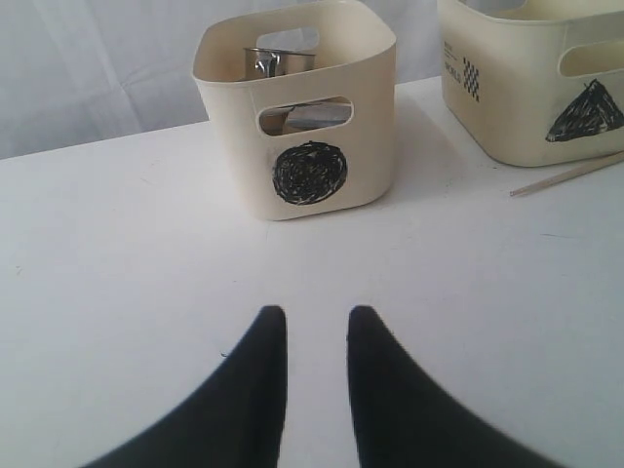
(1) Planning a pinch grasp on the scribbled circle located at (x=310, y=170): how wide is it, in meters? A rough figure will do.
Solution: 0.07 m
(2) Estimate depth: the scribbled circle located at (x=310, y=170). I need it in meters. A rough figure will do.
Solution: 0.43 m
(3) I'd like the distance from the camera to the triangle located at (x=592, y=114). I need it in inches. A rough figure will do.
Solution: 17 in
